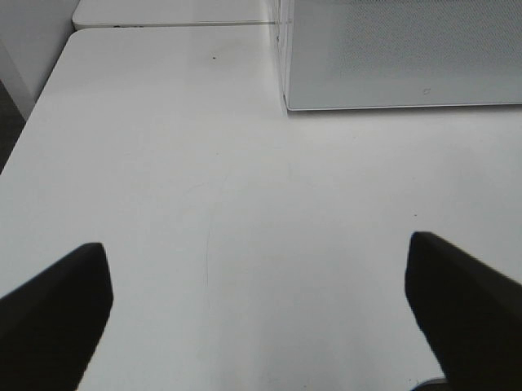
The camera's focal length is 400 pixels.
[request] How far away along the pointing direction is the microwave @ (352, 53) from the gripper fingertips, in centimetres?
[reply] 38.8 centimetres
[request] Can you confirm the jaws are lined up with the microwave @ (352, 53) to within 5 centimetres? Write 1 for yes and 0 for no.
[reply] 0
